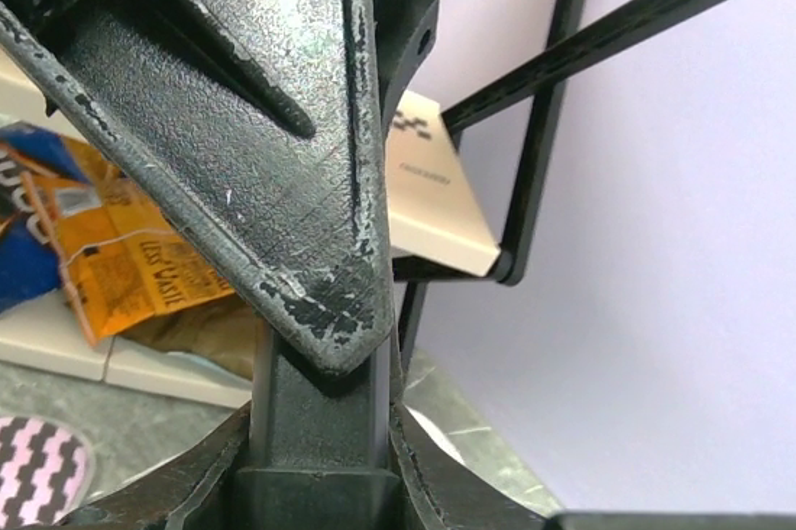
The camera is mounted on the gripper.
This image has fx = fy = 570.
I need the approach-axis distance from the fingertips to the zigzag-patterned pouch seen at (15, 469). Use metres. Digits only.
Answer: 0.090
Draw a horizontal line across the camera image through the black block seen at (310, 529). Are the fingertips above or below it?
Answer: above
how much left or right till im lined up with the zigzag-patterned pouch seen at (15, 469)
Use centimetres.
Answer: 21.1 to the left
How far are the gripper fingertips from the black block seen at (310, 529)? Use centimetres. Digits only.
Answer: 7.1
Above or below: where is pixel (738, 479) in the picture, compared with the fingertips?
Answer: below
